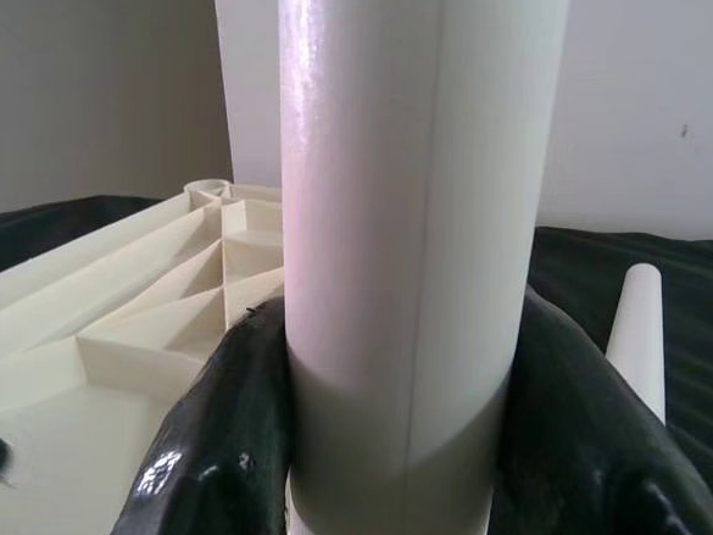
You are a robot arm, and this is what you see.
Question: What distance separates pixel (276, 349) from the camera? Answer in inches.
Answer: 2.8in

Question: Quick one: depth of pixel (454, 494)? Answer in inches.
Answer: 2.8in

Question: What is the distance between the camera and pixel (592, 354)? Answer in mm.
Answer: 67mm

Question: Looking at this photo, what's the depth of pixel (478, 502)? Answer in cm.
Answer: 7.6cm

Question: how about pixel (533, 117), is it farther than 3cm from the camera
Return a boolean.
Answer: true

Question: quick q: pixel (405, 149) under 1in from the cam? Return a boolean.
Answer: false

